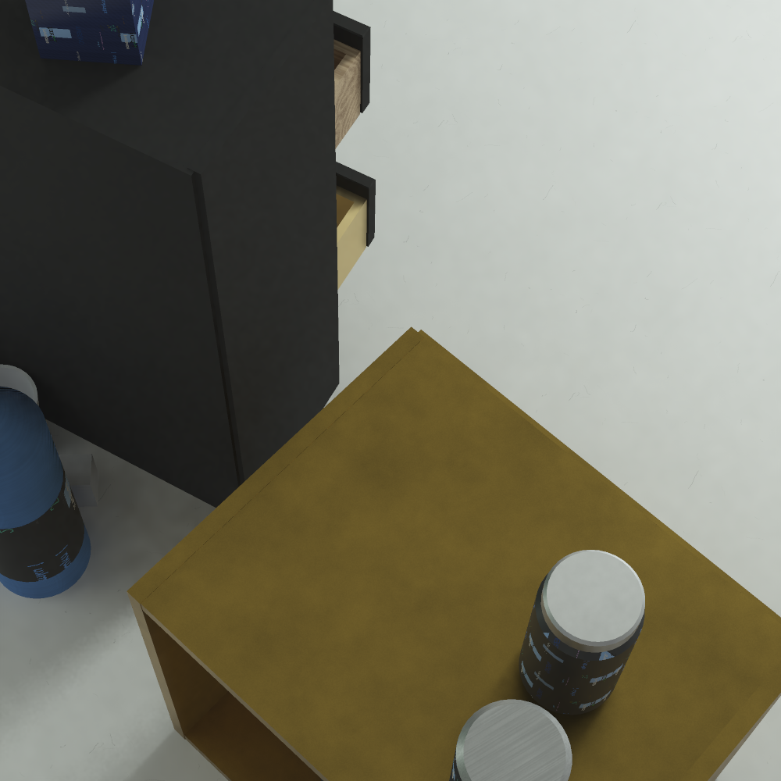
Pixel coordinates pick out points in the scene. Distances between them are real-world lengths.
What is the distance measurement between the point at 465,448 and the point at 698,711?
241mm

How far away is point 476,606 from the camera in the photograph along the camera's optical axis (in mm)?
1067

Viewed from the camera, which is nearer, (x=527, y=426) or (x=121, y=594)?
(x=527, y=426)

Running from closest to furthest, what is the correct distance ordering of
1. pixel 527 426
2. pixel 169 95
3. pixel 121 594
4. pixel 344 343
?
pixel 169 95, pixel 527 426, pixel 121 594, pixel 344 343

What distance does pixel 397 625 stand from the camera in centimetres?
106.0

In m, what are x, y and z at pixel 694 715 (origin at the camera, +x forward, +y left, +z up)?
(1.035, -0.198, -0.211)

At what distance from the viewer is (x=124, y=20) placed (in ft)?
3.210

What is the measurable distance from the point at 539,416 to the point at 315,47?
546 mm

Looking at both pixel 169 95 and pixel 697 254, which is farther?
pixel 697 254

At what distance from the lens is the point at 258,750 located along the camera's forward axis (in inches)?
52.44

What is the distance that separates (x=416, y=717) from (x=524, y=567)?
0.128 meters

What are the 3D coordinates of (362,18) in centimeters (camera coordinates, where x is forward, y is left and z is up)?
(172.9, 3.0, 40.5)

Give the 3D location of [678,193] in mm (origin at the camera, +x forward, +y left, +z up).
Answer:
(1627, -295, 202)

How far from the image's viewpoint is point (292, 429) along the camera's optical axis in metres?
1.435

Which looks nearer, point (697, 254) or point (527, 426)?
point (527, 426)

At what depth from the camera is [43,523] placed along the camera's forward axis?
1.287 m

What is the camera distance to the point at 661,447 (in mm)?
1488

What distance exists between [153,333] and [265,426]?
183mm

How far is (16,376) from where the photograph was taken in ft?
4.636

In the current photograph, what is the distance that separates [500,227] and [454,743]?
703 millimetres

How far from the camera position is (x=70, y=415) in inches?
56.96

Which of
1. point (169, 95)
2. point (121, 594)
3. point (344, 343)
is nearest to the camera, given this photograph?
point (169, 95)

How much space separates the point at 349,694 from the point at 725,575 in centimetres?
26.8
